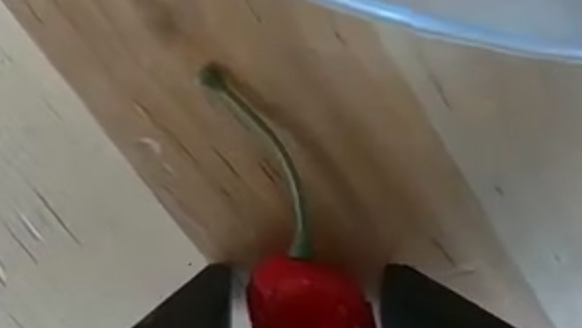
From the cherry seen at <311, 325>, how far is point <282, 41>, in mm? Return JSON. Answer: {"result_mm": 45}
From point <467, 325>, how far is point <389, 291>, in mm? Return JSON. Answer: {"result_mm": 19}
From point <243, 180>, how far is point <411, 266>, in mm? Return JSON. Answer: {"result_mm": 34}
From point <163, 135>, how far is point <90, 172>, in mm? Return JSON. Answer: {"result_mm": 14}
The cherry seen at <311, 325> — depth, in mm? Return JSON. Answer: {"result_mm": 101}
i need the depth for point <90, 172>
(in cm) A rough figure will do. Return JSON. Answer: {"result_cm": 10}
